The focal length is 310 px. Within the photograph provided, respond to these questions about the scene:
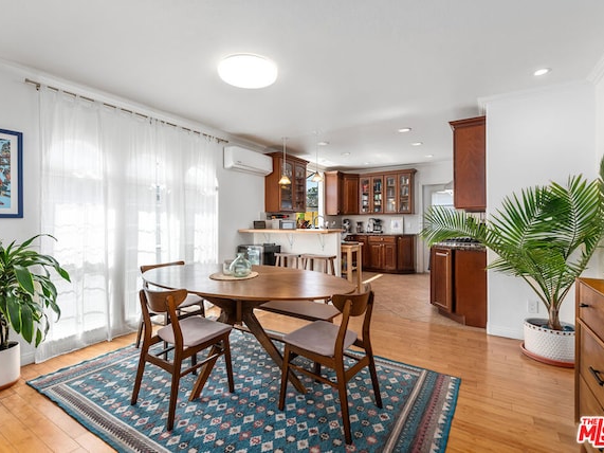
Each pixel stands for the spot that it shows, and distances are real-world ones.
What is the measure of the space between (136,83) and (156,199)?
1.19 metres

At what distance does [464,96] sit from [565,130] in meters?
0.90

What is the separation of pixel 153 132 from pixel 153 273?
5.47ft

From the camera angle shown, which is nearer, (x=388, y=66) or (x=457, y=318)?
(x=388, y=66)

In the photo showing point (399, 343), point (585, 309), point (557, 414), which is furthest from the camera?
point (399, 343)

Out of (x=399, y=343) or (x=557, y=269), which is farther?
(x=399, y=343)

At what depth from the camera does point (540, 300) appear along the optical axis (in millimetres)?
3054

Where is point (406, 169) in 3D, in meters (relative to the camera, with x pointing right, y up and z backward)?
(2.27, 1.23, -6.90)

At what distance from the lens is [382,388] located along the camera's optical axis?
2151 mm

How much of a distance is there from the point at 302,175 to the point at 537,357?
13.9ft

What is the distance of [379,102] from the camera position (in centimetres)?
329

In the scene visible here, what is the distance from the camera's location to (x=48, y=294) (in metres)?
2.14

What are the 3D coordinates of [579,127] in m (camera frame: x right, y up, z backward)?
(2.45, 0.88, -2.86)

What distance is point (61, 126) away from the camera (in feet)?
8.59

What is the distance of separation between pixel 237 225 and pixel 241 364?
2509mm

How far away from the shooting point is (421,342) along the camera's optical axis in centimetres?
302

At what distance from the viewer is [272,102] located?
3.24 metres

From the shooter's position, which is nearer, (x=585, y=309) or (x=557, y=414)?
(x=585, y=309)

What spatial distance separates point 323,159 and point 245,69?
4128mm

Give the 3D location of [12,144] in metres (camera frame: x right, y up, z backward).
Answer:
(-2.28, 0.65, -2.36)

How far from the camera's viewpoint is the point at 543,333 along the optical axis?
2626 millimetres

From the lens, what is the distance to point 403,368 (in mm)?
2452

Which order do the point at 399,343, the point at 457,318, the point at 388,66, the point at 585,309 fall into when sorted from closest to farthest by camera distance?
the point at 585,309 → the point at 388,66 → the point at 399,343 → the point at 457,318
